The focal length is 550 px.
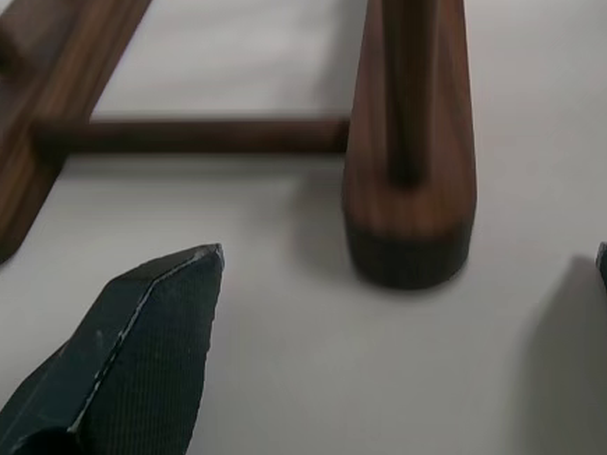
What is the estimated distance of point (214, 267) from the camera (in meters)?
0.104

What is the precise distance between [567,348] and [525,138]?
0.048 metres

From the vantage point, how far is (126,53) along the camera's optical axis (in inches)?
6.41

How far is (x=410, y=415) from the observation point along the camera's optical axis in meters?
0.089

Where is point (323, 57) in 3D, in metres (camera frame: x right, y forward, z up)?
(0.005, 0.146, 0.045)

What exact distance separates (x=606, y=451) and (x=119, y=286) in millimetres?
77

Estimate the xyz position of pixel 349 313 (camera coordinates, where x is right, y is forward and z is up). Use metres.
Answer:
(0.009, 0.101, -0.016)

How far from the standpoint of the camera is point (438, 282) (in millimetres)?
101

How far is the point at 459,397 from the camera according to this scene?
9.0cm

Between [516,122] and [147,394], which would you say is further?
[516,122]

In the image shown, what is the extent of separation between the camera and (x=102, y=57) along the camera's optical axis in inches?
6.02

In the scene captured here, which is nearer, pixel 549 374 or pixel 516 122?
pixel 549 374

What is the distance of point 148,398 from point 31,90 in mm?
90

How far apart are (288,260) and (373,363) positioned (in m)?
0.027

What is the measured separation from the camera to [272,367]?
0.317 ft

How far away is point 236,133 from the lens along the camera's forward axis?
118 millimetres

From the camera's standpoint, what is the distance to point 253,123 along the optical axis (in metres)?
0.117

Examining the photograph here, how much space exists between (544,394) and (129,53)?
140mm

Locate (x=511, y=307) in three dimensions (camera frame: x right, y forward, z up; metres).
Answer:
(0.038, 0.097, -0.015)

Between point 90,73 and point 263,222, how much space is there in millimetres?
68
